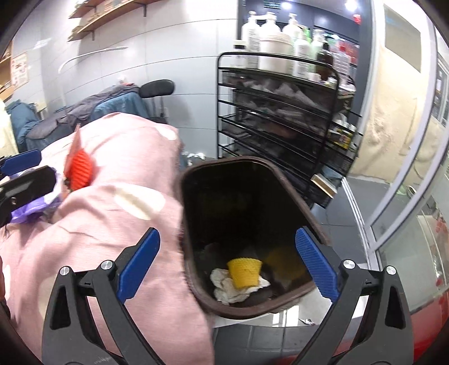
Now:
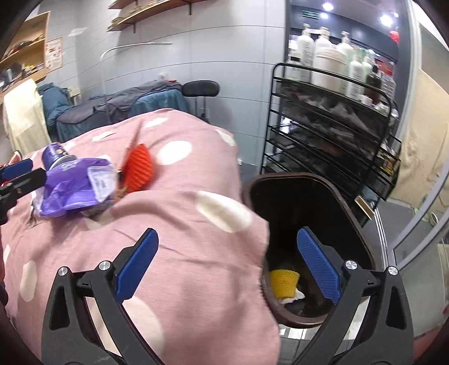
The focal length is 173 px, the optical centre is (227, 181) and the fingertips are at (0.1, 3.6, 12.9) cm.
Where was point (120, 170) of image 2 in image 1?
[65, 175]
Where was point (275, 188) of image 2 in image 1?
[214, 175]
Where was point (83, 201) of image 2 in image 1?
[36, 206]
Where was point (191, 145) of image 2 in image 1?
[126, 143]
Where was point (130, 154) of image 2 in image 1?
[72, 160]
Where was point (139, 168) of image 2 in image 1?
[79, 171]
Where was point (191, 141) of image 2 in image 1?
[127, 140]
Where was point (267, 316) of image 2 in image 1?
[188, 303]
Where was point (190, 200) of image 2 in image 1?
[109, 192]
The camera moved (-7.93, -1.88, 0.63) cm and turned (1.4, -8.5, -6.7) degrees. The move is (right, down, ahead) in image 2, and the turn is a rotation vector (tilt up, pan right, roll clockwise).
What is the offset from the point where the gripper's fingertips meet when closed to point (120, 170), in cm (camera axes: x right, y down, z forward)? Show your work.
In image 1: (65, 175)
Lens distortion: too large to triangulate
Depth by eye ≈ 24.1 cm
Right of the camera ≈ -17.4 cm
Down from the camera ≈ -1.9 cm
From the fingertips = (right, down, depth) - fingertips = (-17.4, -1.9, 24.1) - (0.1, 3.6, 12.9) = (-17.5, -5.5, 11.2) cm
Between the fingers? no
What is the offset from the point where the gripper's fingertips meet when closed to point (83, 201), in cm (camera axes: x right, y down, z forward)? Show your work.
In image 1: (36, 206)
Lens distortion: too large to triangulate
Depth by eye ≈ 17.3 cm
Right of the camera ≈ -19.6 cm
Down from the camera ≈ 2.7 cm
From the fingertips = (right, down, depth) - fingertips = (-19.6, 2.7, 17.3) - (0.1, 3.6, 12.9) = (-19.7, -0.9, 4.4) cm
Between the fingers? no
